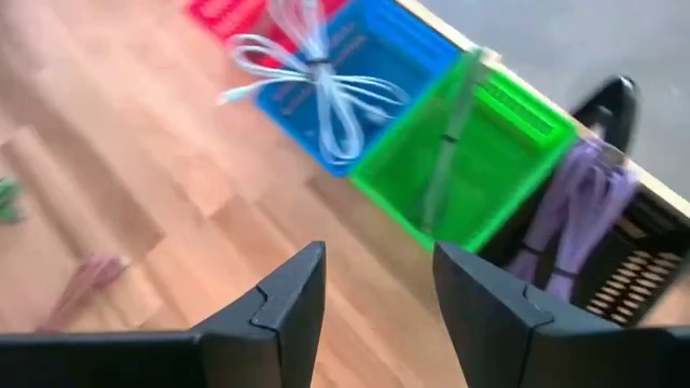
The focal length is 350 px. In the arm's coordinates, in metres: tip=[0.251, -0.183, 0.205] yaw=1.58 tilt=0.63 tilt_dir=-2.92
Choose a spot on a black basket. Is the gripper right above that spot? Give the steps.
Black basket: pixel (636, 259)
Going straight down, the gripper lands at: (400, 275)
Error right in the picture ≈ 0.181 m
Error up in the picture ≈ 0.011 m
Picture right, in the arm's axes = (cos(yaw), sin(yaw)) = (cos(1.58), sin(1.58)) = (-0.009, 1.000)
Picture up, in the arm's axes = (-sin(yaw), cos(yaw)) = (-1.000, -0.009)
Move = error right × picture right + error up × picture up = 0.181 × (-0.009, 1.000) + 0.011 × (-1.000, -0.009) = (-0.013, 0.181) m
Target = tip + move = (0.251, -0.183) + (-0.013, 0.181) = (0.238, -0.002) m
Distance to move = √((-0.013)² + 0.181²) = 0.181 m
Lined up (within 0.02 m)? 0.181 ≥ 0.02, so no
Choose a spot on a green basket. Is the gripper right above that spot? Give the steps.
Green basket: pixel (473, 162)
Going straight down, the gripper lands at: (400, 275)
Error right in the picture ≈ 0.072 m
Error up in the picture ≈ 0.105 m
Picture right, in the arm's axes = (cos(yaw), sin(yaw)) = (cos(1.58), sin(1.58)) = (-0.009, 1.000)
Picture up, in the arm's axes = (-sin(yaw), cos(yaw)) = (-1.000, -0.009)
Move = error right × picture right + error up × picture up = 0.072 × (-0.009, 1.000) + 0.105 × (-1.000, -0.009) = (-0.106, 0.071) m
Target = tip + move = (0.251, -0.183) + (-0.106, 0.071) = (0.145, -0.112) m
Distance to move = √((-0.106)² + 0.071²) = 0.128 m
Lined up (within 0.02 m)? 0.128 ≥ 0.02, so no
